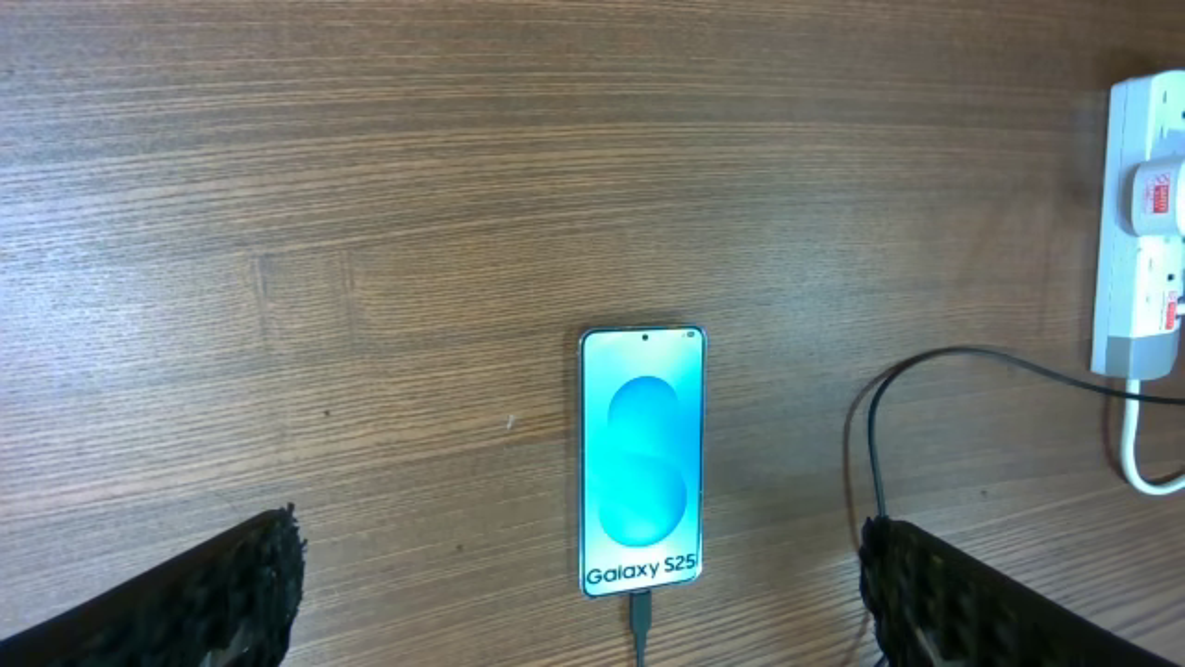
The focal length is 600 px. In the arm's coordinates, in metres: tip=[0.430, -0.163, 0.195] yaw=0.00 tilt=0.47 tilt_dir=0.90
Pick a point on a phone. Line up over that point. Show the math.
Phone: pixel (639, 362)
Where the gripper would land: (462, 367)
Gap right in the image ≈ 0.089 m
Gap up in the image ≈ 0.001 m
Image right, in the arm's axes = (cos(yaw), sin(yaw)) = (cos(0.00), sin(0.00)) = (1.000, 0.000)
Image up, in the arm's axes = (-sin(yaw), cos(yaw)) = (0.000, 1.000)
Move = gap right × image right + gap up × image up = 0.089 × (1.000, 0.000) + 0.001 × (0.000, 1.000) = (0.089, 0.001) m
Target = tip + move = (0.430, -0.163) + (0.089, 0.001) = (0.519, -0.162) m
Length of the move = √(0.089² + 0.001²) = 0.089 m
Lined up before the move (within 0.02 m)? 0.089 ≥ 0.02, so no
